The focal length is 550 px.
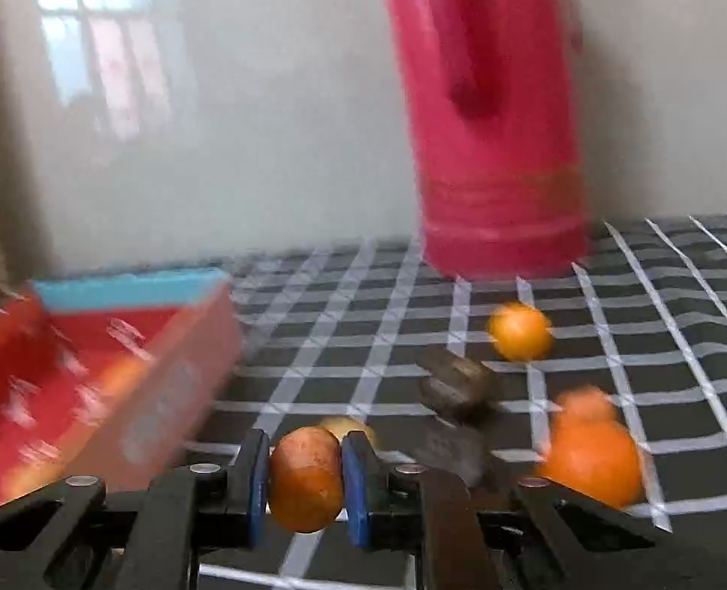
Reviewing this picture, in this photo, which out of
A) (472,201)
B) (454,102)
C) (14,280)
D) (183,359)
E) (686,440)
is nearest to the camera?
(686,440)

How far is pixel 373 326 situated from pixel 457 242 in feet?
0.342

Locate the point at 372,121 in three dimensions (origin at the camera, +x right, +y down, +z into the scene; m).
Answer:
(0.012, -0.173, 0.544)

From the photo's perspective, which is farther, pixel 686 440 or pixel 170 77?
pixel 170 77

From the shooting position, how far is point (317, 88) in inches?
21.34

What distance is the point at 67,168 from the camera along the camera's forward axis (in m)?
0.633

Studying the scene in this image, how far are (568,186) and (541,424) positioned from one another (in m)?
0.227

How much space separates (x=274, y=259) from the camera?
1.842 ft

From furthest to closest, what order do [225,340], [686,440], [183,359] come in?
1. [225,340]
2. [183,359]
3. [686,440]

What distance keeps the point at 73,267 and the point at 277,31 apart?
41.3 cm

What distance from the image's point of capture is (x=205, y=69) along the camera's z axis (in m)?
0.555

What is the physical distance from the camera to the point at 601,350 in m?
0.306

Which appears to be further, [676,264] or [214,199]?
[214,199]

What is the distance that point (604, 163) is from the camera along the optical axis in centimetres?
51.0

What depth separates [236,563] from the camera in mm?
198

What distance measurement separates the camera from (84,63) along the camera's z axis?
1.894ft

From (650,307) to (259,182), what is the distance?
413 millimetres

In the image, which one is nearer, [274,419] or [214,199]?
[274,419]

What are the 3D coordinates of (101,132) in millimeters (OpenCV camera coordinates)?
(-312, -200, 606)

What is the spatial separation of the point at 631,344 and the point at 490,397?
0.105 meters

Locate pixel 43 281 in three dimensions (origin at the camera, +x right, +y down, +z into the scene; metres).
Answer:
(-0.437, -0.022, 0.683)

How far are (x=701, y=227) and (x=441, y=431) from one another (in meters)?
0.399

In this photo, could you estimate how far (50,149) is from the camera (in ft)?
2.061
